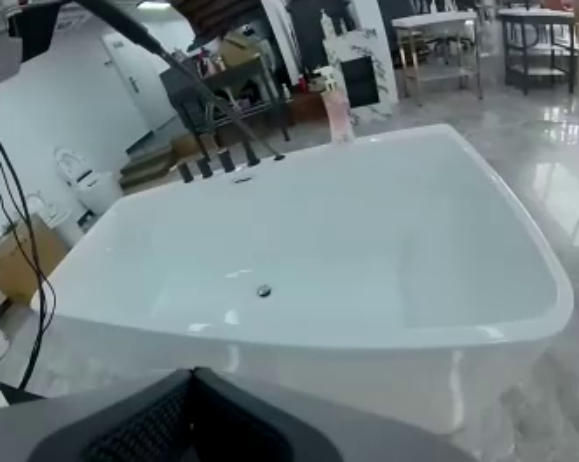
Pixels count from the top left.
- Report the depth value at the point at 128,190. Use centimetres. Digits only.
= 300.6
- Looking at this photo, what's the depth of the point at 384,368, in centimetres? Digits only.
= 41.9
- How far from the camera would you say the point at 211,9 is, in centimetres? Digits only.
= 339.3
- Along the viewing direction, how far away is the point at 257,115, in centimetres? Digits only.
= 264.2
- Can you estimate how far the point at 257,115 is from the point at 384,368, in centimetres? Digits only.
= 267.3
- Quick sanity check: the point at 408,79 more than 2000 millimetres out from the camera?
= Yes.
